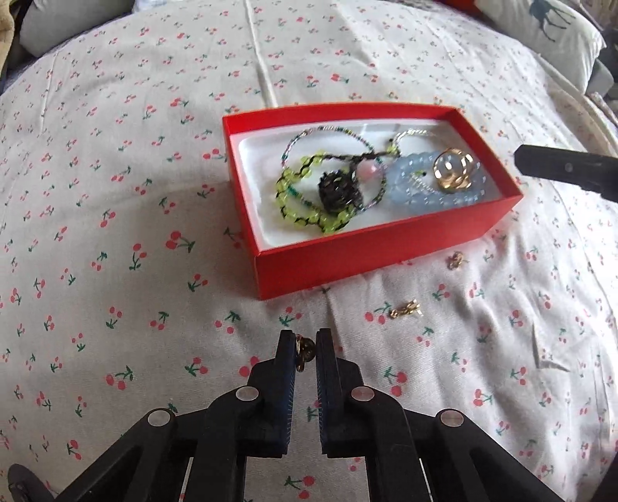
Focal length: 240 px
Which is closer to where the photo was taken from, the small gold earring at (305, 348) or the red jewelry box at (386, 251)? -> small gold earring
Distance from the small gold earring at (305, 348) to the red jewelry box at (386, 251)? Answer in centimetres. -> 7
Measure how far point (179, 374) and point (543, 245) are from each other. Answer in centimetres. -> 31
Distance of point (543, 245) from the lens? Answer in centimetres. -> 20
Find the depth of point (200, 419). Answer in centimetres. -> 7
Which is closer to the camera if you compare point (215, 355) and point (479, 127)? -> point (215, 355)
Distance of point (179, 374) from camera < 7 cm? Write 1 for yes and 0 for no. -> 0
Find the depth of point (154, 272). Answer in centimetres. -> 15
